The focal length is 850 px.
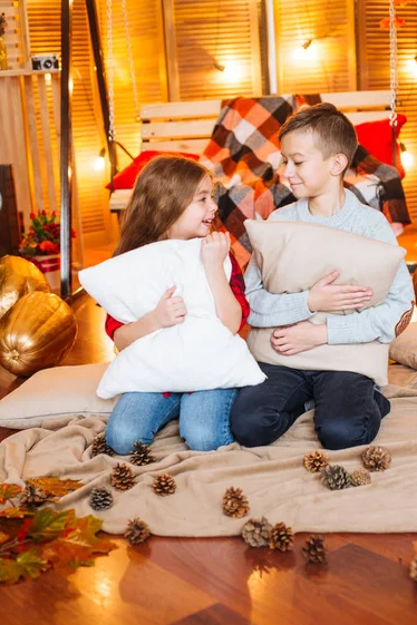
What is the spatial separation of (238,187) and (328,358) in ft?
6.56

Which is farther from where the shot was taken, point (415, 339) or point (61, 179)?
point (61, 179)

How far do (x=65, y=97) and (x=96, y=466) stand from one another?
2.50 m

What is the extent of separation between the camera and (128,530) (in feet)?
4.97

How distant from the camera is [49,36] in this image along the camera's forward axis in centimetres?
493

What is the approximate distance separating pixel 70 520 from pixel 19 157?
9.79 ft

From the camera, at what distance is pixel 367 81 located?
491 cm

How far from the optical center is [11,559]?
1445 millimetres

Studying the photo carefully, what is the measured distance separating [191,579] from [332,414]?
57 cm

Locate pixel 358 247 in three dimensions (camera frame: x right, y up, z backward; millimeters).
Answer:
(330, 142, -1874)

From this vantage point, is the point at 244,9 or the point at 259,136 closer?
the point at 259,136

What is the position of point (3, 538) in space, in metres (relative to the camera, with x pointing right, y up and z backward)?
(-0.35, -0.39, -1.47)

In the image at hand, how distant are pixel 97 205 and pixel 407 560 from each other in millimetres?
4176

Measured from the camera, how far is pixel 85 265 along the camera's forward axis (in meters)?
4.65

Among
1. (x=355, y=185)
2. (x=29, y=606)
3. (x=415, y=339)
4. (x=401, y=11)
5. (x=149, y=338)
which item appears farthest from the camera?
(x=401, y=11)

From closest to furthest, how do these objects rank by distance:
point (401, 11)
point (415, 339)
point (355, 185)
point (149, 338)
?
1. point (149, 338)
2. point (415, 339)
3. point (355, 185)
4. point (401, 11)

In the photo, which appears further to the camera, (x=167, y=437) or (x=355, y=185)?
(x=355, y=185)

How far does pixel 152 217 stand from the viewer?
2002mm

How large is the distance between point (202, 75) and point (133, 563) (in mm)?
4008

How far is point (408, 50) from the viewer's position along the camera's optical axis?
4980mm

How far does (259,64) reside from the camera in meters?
4.97

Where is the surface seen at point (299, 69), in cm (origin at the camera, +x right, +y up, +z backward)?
(53, 141, -495)

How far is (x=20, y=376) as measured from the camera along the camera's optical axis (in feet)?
8.92
